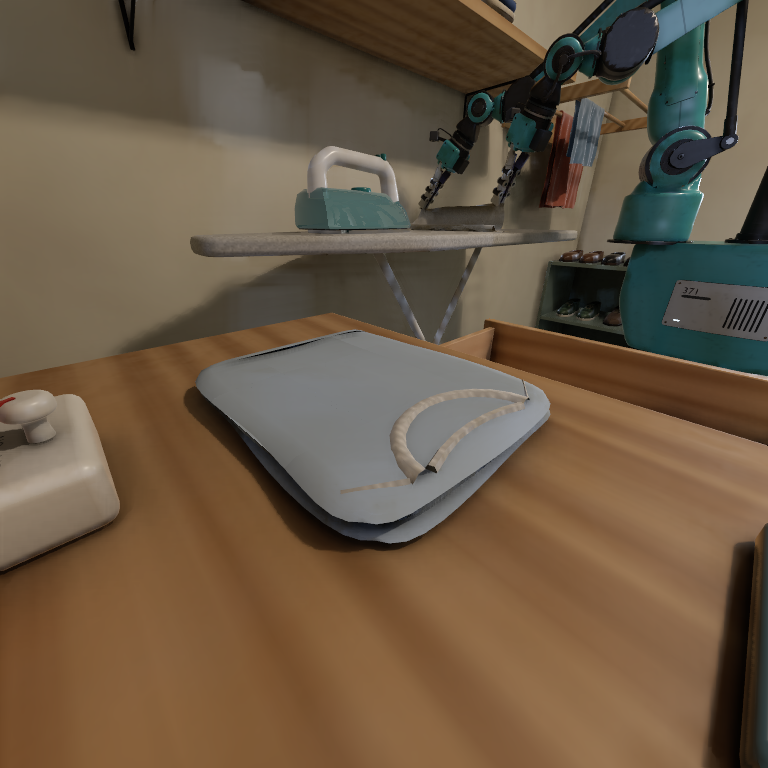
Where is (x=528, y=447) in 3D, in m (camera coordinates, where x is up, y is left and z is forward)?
(-0.038, -0.086, 0.200)

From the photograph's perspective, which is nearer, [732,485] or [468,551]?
[468,551]

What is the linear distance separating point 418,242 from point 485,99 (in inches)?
20.49

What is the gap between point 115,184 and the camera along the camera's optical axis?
0.630 metres

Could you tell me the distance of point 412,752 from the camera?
0.084 m

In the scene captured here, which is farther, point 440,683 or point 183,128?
point 183,128

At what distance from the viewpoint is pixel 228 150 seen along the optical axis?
735mm

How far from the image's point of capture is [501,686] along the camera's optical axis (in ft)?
0.317

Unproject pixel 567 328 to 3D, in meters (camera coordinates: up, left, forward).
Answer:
(0.397, -1.312, 2.408)

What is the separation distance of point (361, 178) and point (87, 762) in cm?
113.2

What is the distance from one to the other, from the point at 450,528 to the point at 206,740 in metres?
0.100

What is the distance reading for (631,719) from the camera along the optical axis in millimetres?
90

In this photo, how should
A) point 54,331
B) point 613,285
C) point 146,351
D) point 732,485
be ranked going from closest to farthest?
point 732,485 → point 146,351 → point 54,331 → point 613,285

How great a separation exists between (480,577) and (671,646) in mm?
59

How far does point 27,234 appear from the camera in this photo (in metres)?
0.576

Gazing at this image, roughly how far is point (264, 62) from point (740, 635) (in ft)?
3.486

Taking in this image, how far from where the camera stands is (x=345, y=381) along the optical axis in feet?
0.774

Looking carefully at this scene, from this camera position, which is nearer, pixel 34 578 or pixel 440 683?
pixel 440 683

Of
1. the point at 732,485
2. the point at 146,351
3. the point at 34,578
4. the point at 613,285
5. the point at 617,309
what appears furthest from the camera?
the point at 613,285

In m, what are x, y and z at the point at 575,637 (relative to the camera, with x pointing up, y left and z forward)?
(-0.081, -0.061, 0.108)

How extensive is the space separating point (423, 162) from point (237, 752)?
4.384 feet

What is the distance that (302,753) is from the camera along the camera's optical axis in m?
0.084

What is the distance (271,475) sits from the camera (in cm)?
17.7
